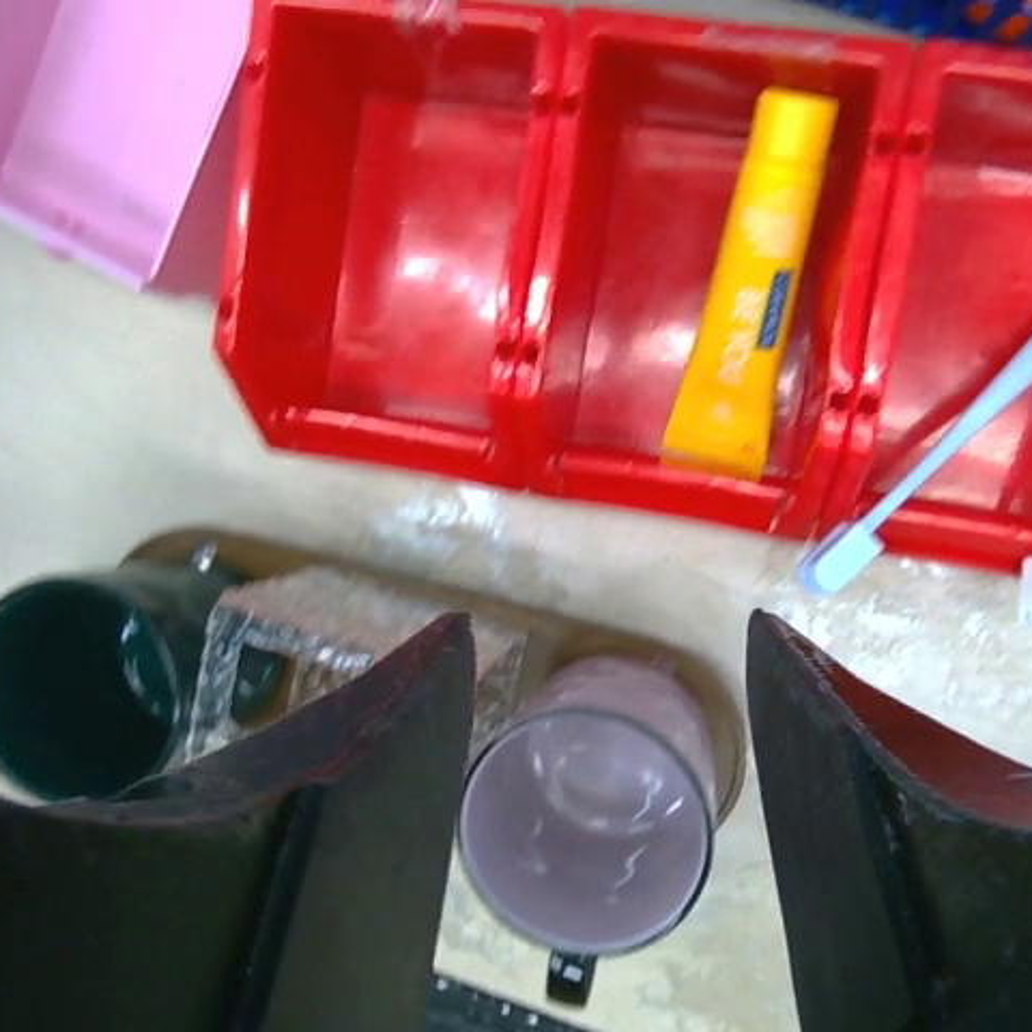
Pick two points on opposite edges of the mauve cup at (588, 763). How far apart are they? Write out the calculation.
Actual size ≈ 10.8 cm
Opposite edges: (588, 658), (588, 955)
Size in the image = 955 - 658 = 297 px
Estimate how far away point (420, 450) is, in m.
0.356
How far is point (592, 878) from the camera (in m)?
0.326
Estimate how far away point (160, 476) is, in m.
0.417
